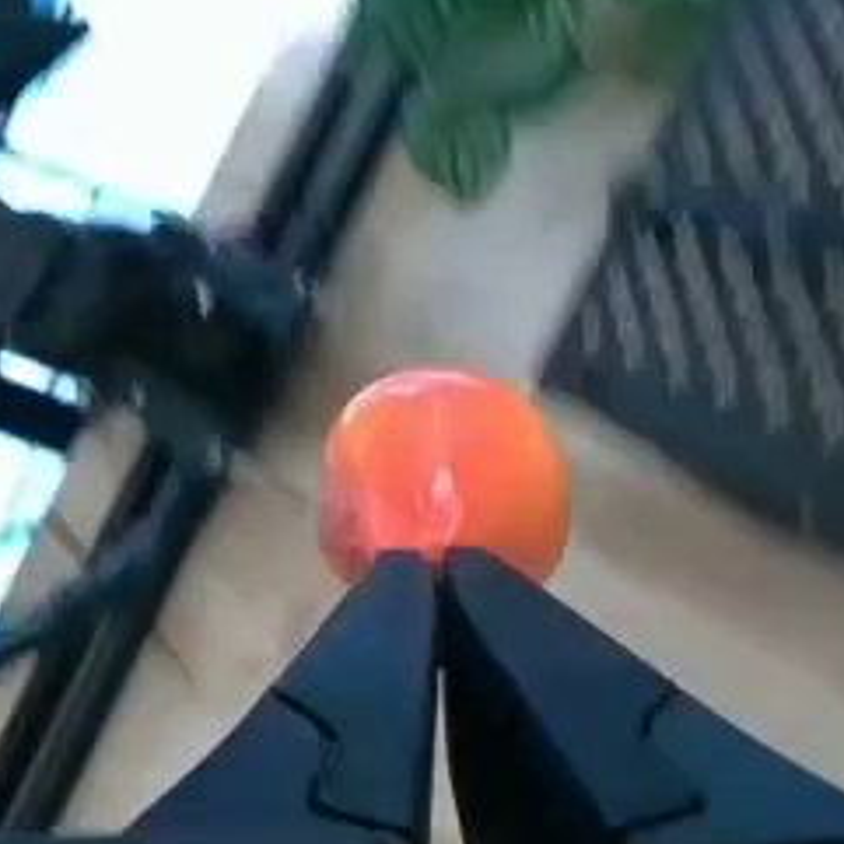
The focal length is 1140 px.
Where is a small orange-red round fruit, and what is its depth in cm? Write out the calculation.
Pixel: (446, 467)
Opposite edges: (327, 474), (565, 474)
Size in pixels = 565 - 327 = 238 px
Actual size: about 2.9 cm
Distance = focal length * actual size / size in pixels = 1140 * 2.9 / 238 = 13.9 cm
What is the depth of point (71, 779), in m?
0.684
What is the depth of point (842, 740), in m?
0.372
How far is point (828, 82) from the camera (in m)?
0.297
